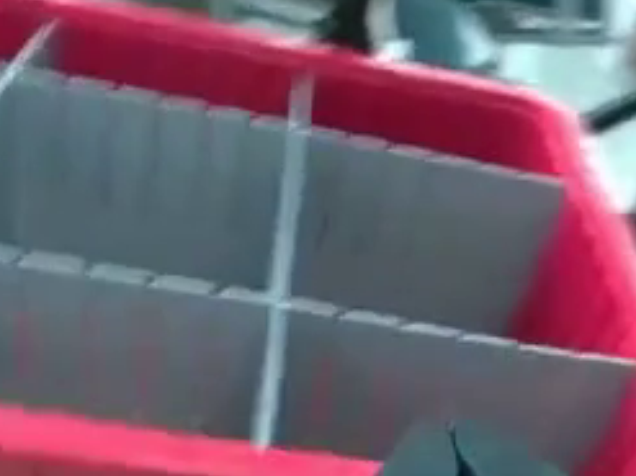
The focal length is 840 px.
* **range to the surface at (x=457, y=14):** 229 cm
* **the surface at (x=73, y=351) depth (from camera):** 43 cm
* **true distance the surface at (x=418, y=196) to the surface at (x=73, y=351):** 26 cm
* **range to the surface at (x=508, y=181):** 56 cm
